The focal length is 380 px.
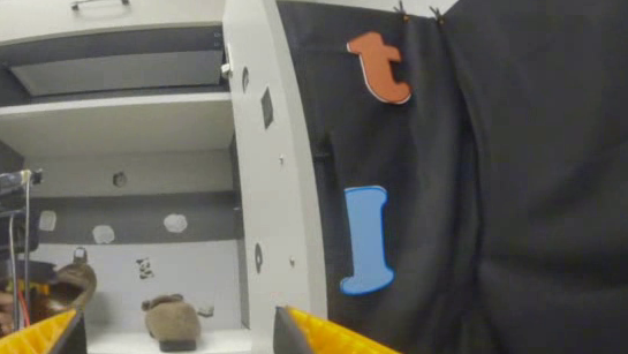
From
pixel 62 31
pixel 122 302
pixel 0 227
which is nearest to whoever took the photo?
pixel 0 227

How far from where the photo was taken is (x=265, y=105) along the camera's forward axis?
0.372m

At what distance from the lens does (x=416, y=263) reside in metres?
1.004

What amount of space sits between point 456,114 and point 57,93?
1.182 metres

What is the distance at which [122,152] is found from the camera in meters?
0.756

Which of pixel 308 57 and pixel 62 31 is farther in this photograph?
pixel 308 57

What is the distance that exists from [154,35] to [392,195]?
0.755m

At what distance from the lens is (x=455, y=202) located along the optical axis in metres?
1.079

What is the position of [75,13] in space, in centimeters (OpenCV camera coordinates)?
(-43.4, -37.0, 53.8)

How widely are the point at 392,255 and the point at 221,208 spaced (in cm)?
49.7

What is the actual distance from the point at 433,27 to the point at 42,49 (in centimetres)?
130.4

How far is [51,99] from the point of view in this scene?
2.287 ft

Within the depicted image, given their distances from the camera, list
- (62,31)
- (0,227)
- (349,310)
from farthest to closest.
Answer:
(349,310), (62,31), (0,227)

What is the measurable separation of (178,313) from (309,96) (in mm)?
742

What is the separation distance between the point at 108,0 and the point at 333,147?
0.681 metres

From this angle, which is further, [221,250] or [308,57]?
[308,57]

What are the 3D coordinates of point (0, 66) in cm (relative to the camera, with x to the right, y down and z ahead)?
(-60.6, -26.1, 50.8)

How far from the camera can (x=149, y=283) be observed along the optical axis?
2.272 ft

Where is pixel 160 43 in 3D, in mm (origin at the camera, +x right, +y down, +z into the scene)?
(-288, -306, 643)

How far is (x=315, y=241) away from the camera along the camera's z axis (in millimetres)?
278

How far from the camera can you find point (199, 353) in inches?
17.88

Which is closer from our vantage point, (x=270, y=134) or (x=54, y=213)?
(x=270, y=134)

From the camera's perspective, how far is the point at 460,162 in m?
1.118
